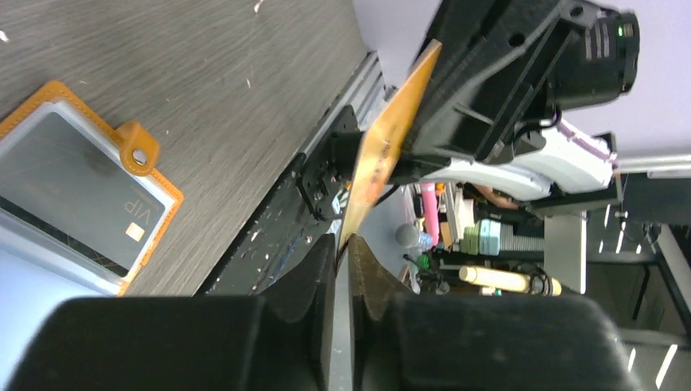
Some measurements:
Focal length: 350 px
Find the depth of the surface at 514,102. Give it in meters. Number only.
0.19

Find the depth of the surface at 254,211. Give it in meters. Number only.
0.35

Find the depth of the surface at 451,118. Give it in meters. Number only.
0.17

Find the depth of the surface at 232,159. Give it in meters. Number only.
0.31

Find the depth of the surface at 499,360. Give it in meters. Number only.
0.03

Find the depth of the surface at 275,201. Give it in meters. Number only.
0.37

